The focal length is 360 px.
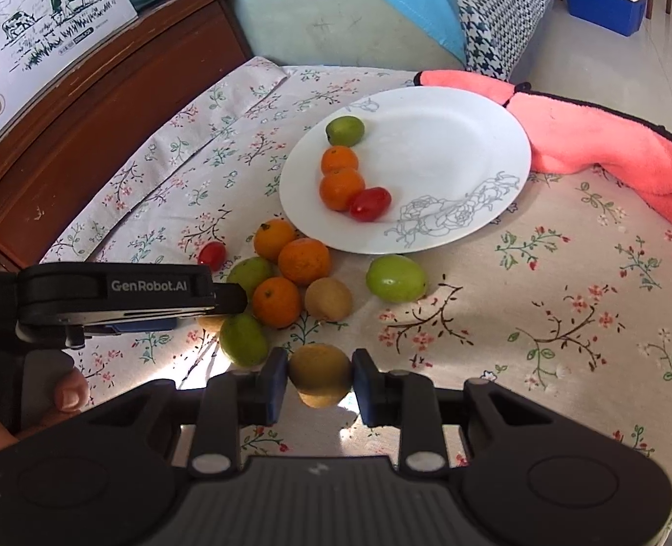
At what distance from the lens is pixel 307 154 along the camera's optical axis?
1.045ft

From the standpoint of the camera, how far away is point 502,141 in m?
0.253

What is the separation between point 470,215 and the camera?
0.723ft

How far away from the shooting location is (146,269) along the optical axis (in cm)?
13.0

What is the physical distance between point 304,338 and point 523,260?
5.90 inches

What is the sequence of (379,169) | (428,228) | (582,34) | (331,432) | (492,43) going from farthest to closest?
(582,34) > (492,43) > (379,169) > (428,228) > (331,432)

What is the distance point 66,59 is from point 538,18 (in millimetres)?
1151

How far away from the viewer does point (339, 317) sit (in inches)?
8.43

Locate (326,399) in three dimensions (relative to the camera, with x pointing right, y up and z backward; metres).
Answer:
(-0.003, -0.046, -0.127)

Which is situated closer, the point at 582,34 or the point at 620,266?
the point at 620,266

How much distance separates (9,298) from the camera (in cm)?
9.0

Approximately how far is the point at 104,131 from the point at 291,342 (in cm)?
34.7

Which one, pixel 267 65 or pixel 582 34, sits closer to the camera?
pixel 267 65

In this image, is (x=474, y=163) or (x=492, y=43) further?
(x=492, y=43)

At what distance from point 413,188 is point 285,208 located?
100 millimetres

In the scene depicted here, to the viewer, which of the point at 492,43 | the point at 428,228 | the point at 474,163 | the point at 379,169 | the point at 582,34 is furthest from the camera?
the point at 582,34

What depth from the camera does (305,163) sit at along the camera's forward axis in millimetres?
311

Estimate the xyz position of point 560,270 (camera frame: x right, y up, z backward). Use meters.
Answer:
(0.145, 0.001, -0.202)

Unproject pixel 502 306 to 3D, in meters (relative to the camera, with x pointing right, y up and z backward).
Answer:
(0.099, -0.020, -0.201)

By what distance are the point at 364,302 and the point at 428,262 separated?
48 mm

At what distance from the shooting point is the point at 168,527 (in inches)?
1.52

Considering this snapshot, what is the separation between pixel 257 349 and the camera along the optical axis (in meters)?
0.211

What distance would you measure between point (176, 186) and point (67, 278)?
0.997 ft
